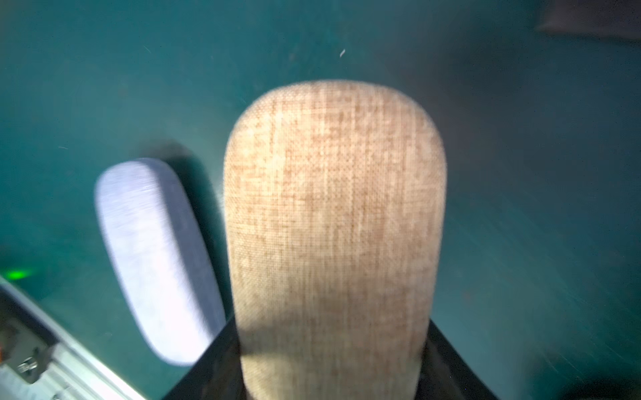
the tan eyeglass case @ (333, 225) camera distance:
58 mm
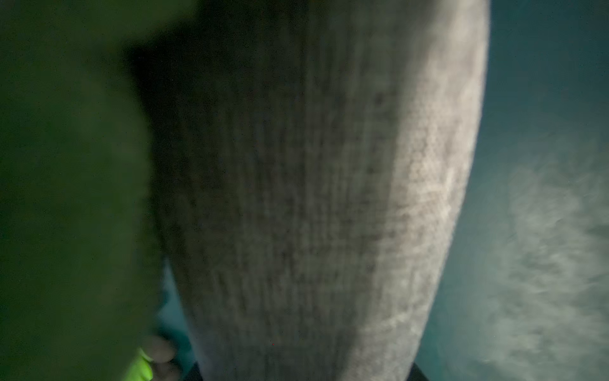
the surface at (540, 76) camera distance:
167 mm
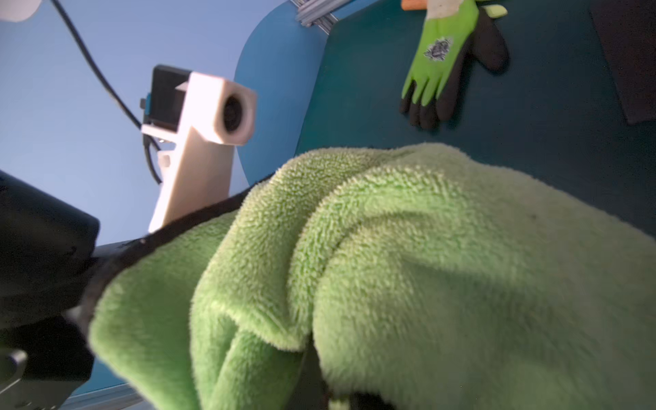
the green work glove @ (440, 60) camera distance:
370 mm
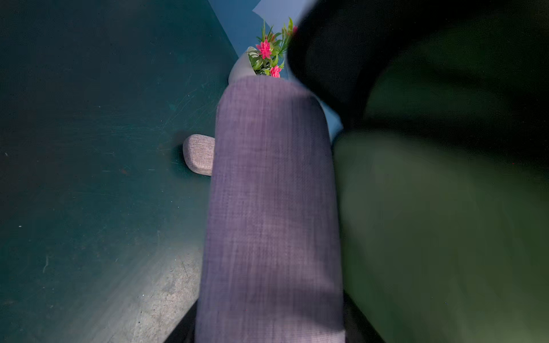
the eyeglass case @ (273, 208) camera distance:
82 mm
